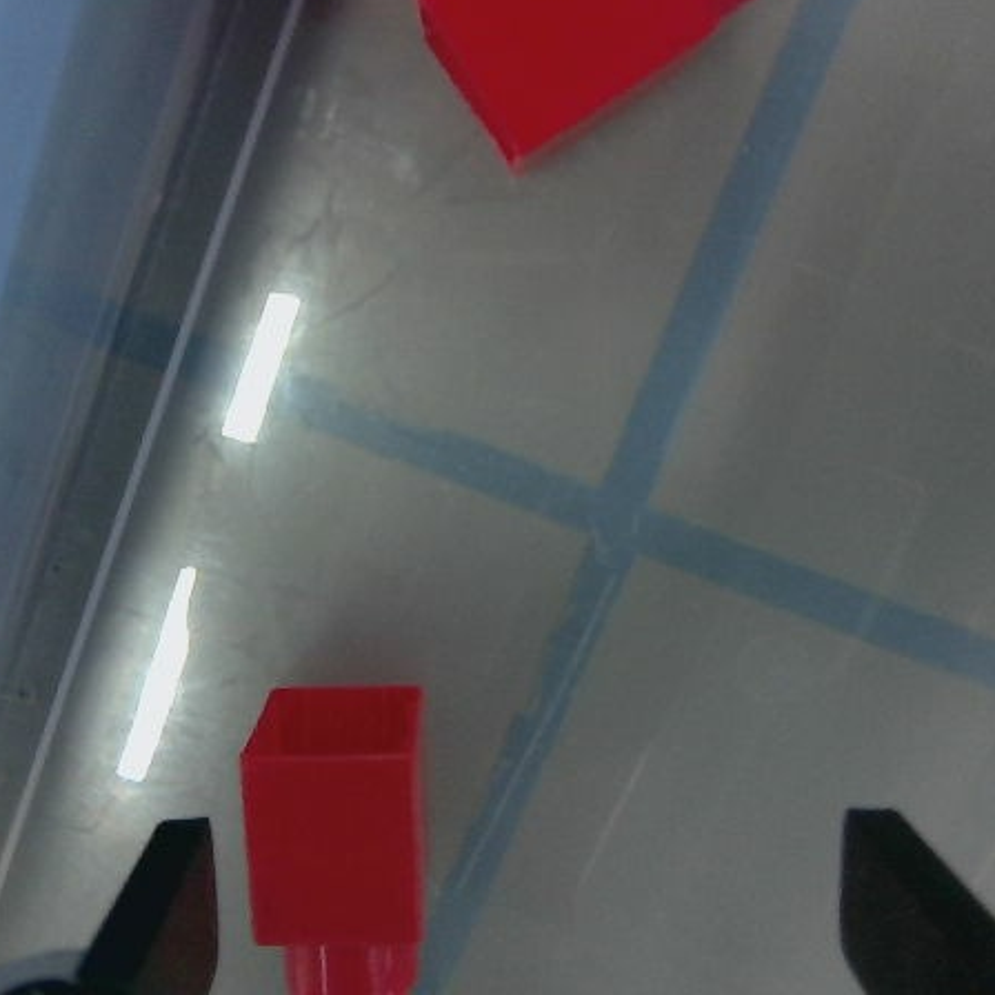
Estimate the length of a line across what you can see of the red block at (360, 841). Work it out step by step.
Real size ~ 3.0 cm
Endpoints: (248, 843), (423, 840)
Size in the image = sqrt((423 - 248)**2 + (843 - 840)**2) = 175 px
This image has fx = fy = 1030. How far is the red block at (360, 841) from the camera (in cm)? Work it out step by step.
Depth = focal length * real size / size in the image = 1030 * 3.0 / 175 = 17.7 cm
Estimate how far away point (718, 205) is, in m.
0.194
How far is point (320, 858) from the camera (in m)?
0.178
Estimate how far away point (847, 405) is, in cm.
20.0
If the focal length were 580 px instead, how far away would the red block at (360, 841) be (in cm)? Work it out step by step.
Depth = focal length * real size / size in the image = 580 * 3.0 / 175 = 9.9 cm
